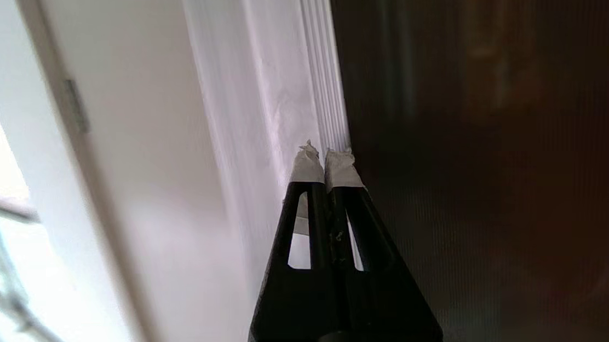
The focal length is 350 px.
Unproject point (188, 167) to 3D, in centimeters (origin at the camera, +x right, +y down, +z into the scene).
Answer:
(-17.9, -0.6, 54.6)

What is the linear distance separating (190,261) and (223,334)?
152 millimetres

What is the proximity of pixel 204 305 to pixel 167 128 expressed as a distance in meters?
0.334

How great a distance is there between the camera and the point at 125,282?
0.800 metres

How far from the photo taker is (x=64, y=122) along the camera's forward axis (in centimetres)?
69.8

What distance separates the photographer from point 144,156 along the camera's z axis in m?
0.606

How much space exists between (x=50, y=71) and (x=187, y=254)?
468 millimetres

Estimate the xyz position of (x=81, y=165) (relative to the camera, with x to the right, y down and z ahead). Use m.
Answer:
(-0.464, -0.011, 0.724)

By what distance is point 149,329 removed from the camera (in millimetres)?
830

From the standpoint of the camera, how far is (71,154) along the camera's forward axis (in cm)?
71.1

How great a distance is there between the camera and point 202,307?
660 millimetres

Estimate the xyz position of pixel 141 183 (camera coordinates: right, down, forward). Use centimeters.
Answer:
(-29.8, 2.3, 63.9)

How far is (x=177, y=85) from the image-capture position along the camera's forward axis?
19.83 inches

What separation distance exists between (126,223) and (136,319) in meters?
0.269

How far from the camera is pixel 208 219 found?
55.9cm

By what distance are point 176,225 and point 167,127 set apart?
0.180 m

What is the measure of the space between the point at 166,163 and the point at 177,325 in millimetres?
380

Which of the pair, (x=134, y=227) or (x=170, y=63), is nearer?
(x=170, y=63)

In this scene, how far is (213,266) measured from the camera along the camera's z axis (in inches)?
23.47
